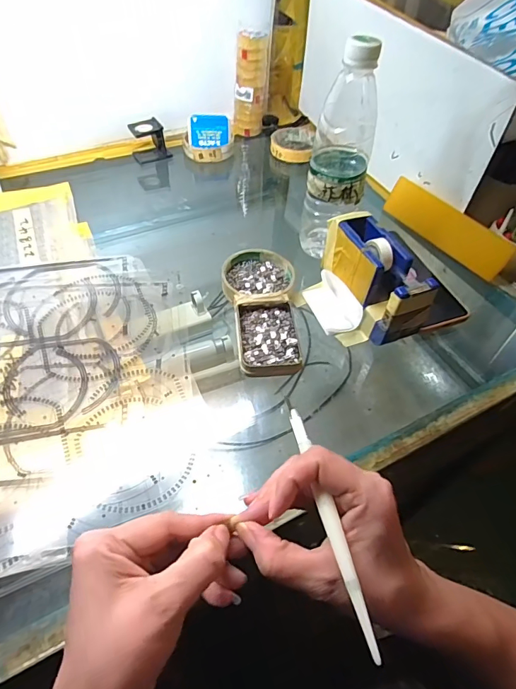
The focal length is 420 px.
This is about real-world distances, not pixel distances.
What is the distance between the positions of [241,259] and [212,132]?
299 mm

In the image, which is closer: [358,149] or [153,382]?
[153,382]

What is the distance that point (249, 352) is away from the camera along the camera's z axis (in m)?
0.422

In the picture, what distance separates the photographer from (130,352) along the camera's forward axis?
1.340 feet

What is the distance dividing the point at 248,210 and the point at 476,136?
1.587 ft

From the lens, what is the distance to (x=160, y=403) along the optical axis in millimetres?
372

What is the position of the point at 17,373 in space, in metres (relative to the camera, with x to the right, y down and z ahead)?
(-0.224, 0.027, 0.390)

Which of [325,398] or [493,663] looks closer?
[493,663]

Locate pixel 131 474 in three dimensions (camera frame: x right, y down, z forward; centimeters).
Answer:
(-9.9, 10.2, 32.8)

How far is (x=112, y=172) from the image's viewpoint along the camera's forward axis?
70.6 cm

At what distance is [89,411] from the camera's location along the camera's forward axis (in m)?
0.363

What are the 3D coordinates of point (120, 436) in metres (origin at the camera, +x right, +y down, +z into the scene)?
(-0.114, 0.076, 0.349)

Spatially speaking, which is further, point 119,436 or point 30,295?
point 30,295

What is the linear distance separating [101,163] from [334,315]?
485 millimetres

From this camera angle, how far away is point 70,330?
1.397 ft

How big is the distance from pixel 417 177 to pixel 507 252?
171mm

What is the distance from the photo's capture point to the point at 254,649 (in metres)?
0.533

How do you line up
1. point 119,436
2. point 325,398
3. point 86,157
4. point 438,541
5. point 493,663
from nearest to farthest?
1. point 493,663
2. point 119,436
3. point 325,398
4. point 86,157
5. point 438,541

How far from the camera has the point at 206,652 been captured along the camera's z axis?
51.9 cm

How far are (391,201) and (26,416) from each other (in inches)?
21.31

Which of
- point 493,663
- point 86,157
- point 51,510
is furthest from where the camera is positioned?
point 86,157

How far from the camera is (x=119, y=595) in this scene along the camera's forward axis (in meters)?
0.207

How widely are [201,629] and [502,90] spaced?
719mm
